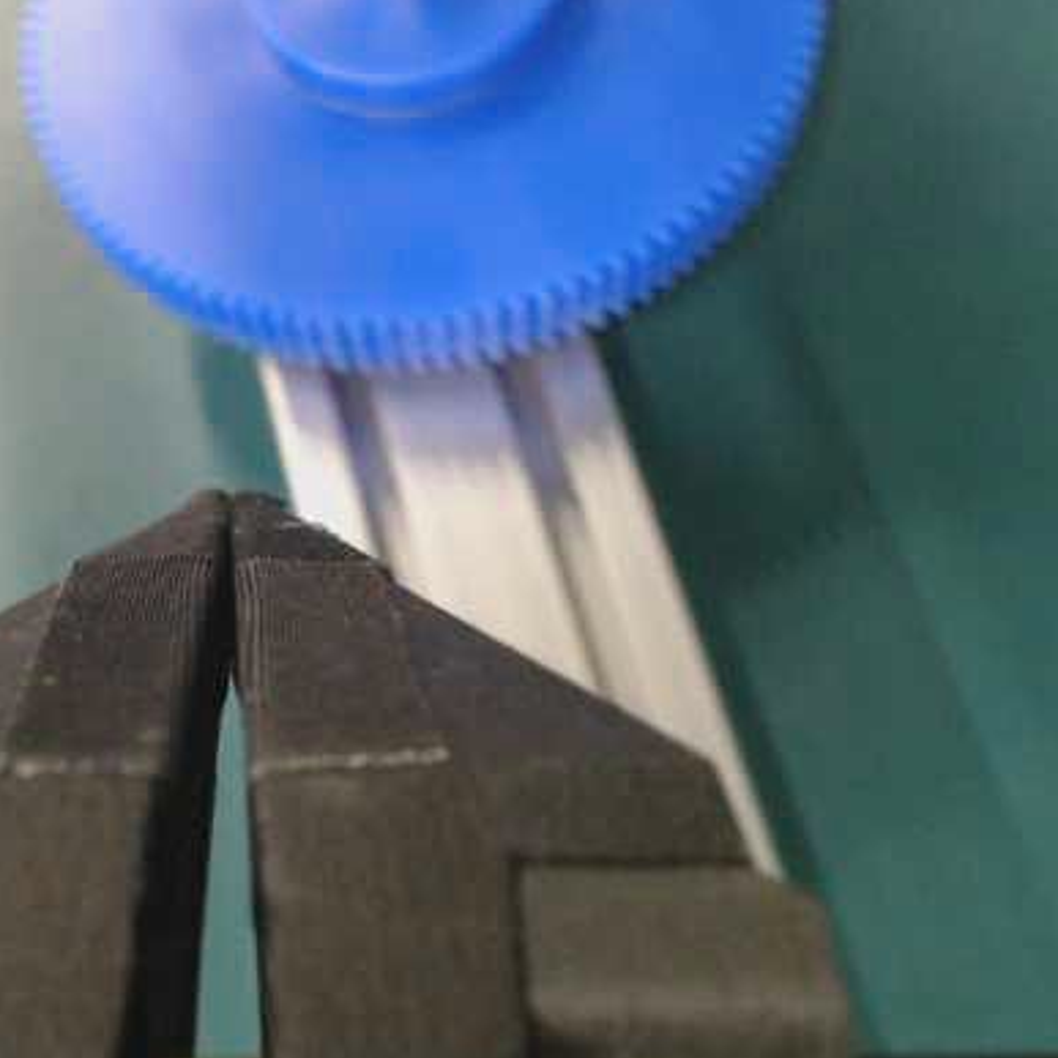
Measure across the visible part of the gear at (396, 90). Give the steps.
Physical size ≈ 13.9 cm
Opposite edges: (25, 90), (810, 90)
Size in pixels = 810 - 25 = 785 px
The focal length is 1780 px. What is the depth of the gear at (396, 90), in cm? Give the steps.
Depth = focal length * physical size / size in pixels = 1780 * 13.9 / 785 = 31.5 cm
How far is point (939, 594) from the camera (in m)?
0.306
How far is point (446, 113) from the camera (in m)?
0.309
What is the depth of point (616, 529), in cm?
29.5
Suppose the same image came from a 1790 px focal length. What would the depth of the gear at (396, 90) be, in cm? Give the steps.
Depth = focal length * physical size / size in pixels = 1790 * 13.9 / 785 = 31.7 cm
